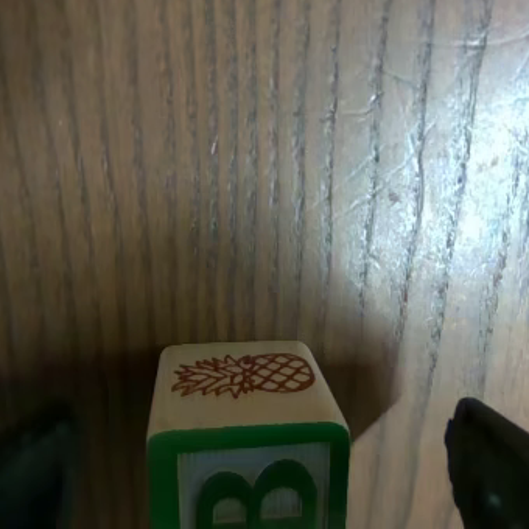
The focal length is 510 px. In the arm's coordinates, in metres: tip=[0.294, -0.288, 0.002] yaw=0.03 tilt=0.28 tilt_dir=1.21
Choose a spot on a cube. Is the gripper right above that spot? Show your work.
Cube: at (249, 442)
Spot straight below the gripper: (253, 428)
Gap right in the picture ≈ -0.003 m
Gap up in the picture ≈ 0.008 m, ignoring height (the point only appears below the landing spot because of the viewpoint)
Picture right, in the arm's axes = (cos(yaw), sin(yaw)) = (cos(0.03), sin(0.03)) = (1.000, 0.030)
Picture up, in the arm's axes = (-sin(yaw), cos(yaw)) = (-0.030, 1.000)
Move = gap right × picture right + gap up × picture up = -0.003 × (1.000, 0.030) + 0.008 × (-0.030, 1.000) = (-0.003, 0.008) m
Goal = tip + move = (0.294, -0.288) + (-0.003, 0.008) = (0.291, -0.280) m
Length of the move = √((-0.003)² + 0.008²) = 0.009 m
Lined up (within 0.02 m)? 0.009 < 0.02, so yes
